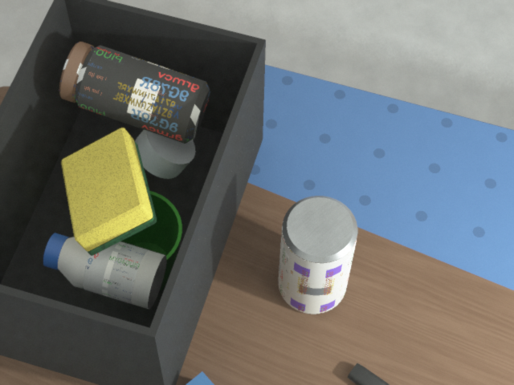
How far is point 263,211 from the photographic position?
41.69 inches

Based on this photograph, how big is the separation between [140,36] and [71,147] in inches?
6.34

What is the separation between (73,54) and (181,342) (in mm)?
274

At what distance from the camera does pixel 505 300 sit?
1.014 m

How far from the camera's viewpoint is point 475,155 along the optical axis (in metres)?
1.097

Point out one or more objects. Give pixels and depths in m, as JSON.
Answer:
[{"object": "sponge", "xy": [108, 192], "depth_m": 0.882}, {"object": "bottle", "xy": [109, 269], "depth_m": 0.884}]

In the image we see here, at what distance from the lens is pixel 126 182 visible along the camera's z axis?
87.9 centimetres

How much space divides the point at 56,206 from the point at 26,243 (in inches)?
1.91

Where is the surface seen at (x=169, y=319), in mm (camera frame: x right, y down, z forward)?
(-71, 103, 850)

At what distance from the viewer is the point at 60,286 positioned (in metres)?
1.013

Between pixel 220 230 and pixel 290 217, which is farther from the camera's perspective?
pixel 220 230

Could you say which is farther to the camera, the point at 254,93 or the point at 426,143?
the point at 426,143

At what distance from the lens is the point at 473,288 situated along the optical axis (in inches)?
40.17

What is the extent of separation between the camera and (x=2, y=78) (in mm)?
2057

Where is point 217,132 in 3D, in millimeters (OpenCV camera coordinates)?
(-42, -63, 1100)

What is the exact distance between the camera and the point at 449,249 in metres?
1.043

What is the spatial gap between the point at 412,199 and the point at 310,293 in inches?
6.99
